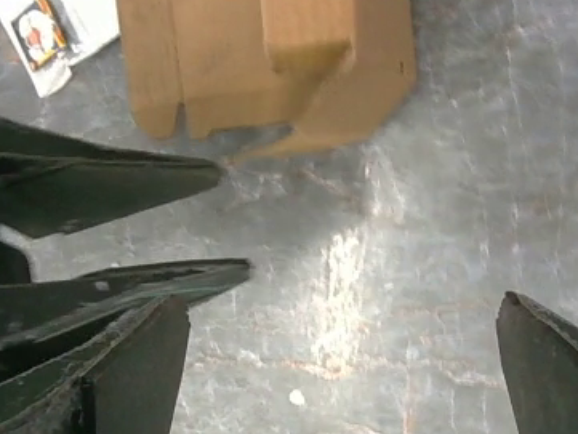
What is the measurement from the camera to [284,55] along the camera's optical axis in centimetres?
16.7

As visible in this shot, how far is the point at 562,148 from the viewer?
0.735 ft

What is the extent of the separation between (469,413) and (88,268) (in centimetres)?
20.0

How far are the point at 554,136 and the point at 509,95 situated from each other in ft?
0.07

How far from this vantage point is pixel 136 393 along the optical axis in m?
0.12

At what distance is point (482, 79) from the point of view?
233 mm

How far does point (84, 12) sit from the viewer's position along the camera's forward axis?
299 mm

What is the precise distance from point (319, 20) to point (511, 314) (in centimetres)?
8.9

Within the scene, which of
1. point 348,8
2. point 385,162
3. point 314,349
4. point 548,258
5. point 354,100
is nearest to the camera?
point 348,8

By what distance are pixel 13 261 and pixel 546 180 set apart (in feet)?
0.64

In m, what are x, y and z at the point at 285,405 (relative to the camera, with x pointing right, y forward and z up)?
(-0.001, 0.292, -0.088)

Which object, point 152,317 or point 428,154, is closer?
point 152,317

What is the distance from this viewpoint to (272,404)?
29.5 cm

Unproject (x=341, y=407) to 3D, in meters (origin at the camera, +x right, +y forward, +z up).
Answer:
(0.024, 0.279, -0.086)

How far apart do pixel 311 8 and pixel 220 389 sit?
0.662 ft

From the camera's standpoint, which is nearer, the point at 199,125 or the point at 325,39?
the point at 325,39

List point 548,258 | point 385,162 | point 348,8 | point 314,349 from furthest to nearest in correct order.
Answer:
1. point 314,349
2. point 385,162
3. point 548,258
4. point 348,8

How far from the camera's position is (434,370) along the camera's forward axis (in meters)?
0.26

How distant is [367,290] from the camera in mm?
265

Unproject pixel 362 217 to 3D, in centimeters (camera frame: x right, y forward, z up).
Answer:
(3.1, 26.1, 0.0)

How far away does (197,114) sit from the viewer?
287mm

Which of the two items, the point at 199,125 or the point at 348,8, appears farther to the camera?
the point at 199,125

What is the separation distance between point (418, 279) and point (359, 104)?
0.273 feet
